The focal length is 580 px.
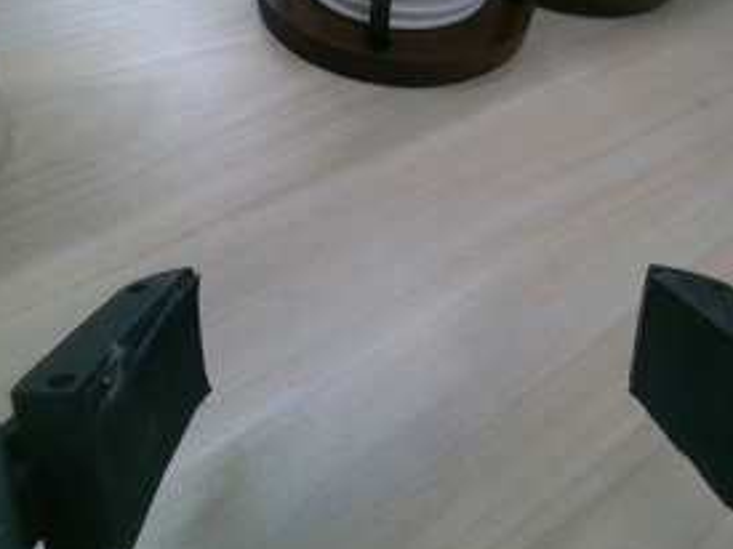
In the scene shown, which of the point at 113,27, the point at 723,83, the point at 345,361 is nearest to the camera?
the point at 345,361

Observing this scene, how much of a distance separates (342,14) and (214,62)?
0.047 meters

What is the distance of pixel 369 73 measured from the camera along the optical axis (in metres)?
0.195

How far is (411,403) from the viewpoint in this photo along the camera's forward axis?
134 mm

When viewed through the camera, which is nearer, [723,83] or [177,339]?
[177,339]

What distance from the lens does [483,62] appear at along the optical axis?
202 millimetres

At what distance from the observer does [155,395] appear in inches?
3.09

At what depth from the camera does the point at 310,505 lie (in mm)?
119

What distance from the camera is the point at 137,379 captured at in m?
0.073

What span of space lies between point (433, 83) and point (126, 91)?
0.101 metres

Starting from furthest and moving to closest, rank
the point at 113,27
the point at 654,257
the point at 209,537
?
1. the point at 113,27
2. the point at 654,257
3. the point at 209,537

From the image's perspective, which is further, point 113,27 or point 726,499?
point 113,27

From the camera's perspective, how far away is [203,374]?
0.319 feet

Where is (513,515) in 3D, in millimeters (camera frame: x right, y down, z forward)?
(31, 51, 122)

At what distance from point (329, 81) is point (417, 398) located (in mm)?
116

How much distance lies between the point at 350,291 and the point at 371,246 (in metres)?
0.016

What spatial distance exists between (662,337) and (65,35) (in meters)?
0.205

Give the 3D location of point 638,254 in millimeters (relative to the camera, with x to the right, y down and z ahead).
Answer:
(79, -6, 168)

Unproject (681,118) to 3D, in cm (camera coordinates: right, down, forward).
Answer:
(11.4, -5.6, 20.8)

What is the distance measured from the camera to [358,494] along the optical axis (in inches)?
4.76

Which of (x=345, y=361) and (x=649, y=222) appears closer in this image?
(x=345, y=361)

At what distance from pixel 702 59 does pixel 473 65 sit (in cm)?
10.5

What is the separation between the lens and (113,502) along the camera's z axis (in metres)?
0.066
